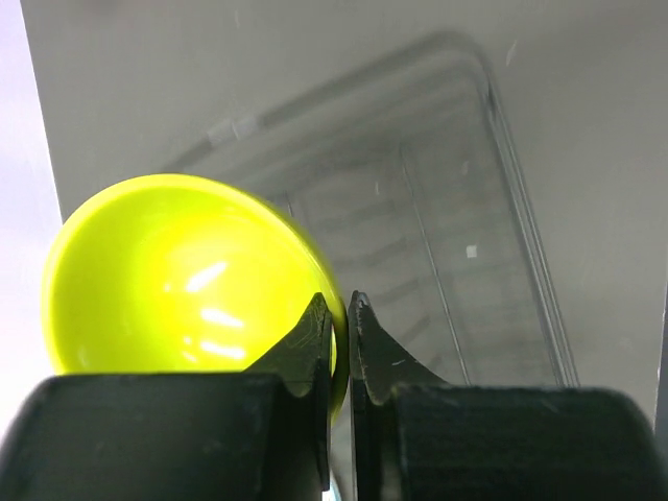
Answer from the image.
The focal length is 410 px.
Operator: Say the depth of the rack located at (x=449, y=198). Report lengths in m. Roughly is fine. Tell me briefly.
Robot: Roughly 0.30 metres from the viewpoint.
Operator: Which is farther out, point (x=388, y=370) or point (x=459, y=65)? Tell me briefly.
Robot: Looks like point (x=459, y=65).
Operator: Not the pixel distance, the real one: how far is point (x=459, y=65) from the rack located at (x=449, y=198)? Report lengths in m. Roughly is fine. Tell me briefly.
Robot: Straight line: 0.09 metres.
Operator: Say the depth of point (x=531, y=253). Report lengths in m. Roughly is fine. Tell me briefly.
Robot: 0.28 metres, roughly.
Operator: Less than 0.071 metres between the lens and point (x=142, y=288)? Reply YES or NO.
Robot: NO.
